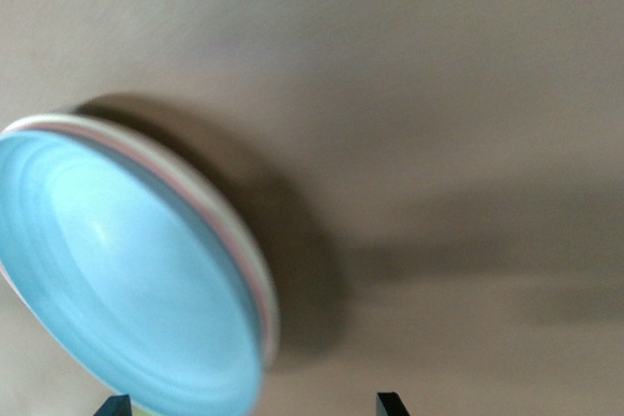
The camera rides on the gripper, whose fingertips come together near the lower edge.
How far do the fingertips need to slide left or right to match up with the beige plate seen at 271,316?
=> Right by 0.5 centimetres
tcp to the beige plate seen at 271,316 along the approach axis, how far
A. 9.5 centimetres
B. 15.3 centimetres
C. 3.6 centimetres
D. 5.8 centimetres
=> D. 5.8 centimetres
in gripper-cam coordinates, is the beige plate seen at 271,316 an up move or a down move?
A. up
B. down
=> A. up
